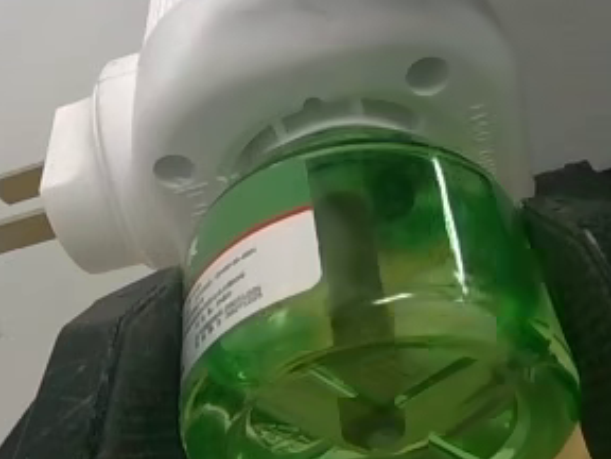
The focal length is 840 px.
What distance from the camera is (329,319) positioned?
0.08 m

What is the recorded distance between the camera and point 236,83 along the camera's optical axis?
0.310 ft

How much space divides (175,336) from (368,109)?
0.111ft

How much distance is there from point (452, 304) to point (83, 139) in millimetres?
57

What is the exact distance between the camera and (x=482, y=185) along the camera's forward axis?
9.1 cm

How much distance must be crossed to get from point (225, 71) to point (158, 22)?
0.01 metres

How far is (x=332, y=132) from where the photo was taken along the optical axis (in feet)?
0.31

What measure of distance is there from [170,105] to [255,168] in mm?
13

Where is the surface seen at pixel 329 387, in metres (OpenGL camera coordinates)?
(0.002, -0.015, -0.081)

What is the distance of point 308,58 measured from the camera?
93 millimetres

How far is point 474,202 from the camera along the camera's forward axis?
88 millimetres

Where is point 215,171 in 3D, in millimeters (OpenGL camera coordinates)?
(-11, 7, -100)

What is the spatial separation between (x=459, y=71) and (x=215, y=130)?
1.15 inches

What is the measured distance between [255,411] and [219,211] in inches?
0.87

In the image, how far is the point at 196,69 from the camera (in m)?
0.10

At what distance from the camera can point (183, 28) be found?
97 millimetres

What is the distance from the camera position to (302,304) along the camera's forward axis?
79mm

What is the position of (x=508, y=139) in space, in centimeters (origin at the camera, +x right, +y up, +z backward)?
(2.5, 1.1, -10.5)
